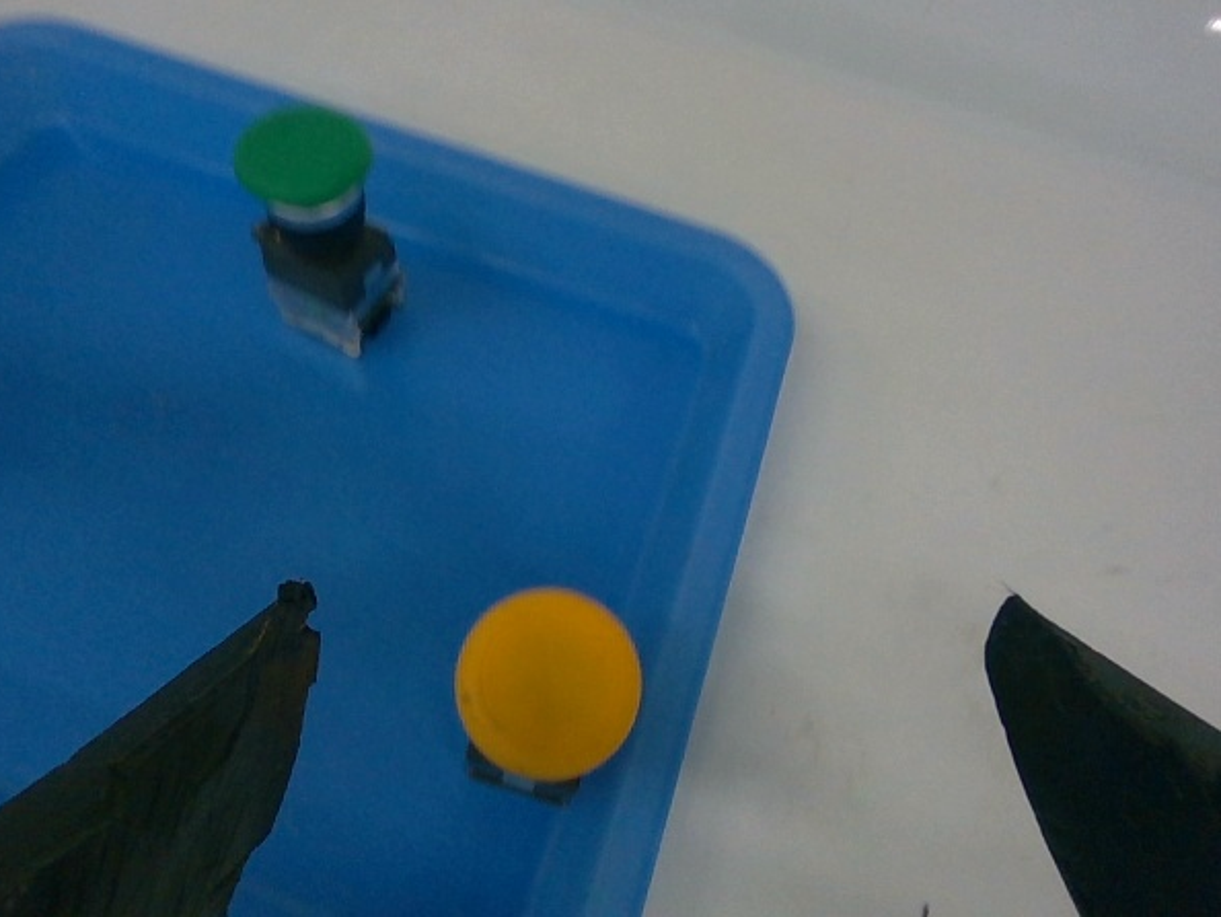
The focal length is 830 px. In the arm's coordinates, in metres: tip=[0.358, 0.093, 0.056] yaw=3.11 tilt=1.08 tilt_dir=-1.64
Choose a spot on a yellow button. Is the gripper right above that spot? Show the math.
Yellow button: at (547, 679)
Spot straight below the gripper: (593, 742)
Offset right in the image: about -0.009 m
Offset up in the image: about 0.012 m
Image right, in the arm's axes = (cos(yaw), sin(yaw)) = (cos(3.11), sin(3.11)) = (-1.000, 0.032)
Image up, in the arm's axes = (-sin(yaw), cos(yaw)) = (-0.032, -1.000)
Move = offset right * image right + offset up * image up = -0.009 * (-1.000, 0.032) + 0.012 * (-0.032, -1.000) = (0.009, -0.012) m
Goal = tip + move = (0.358, 0.093) + (0.009, -0.012) = (0.367, 0.081) m
Distance to move = sqrt(0.009^2 + (-0.012)^2) = 0.015 m
Lined up (within 0.02 m)? 0.015 < 0.02, so yes
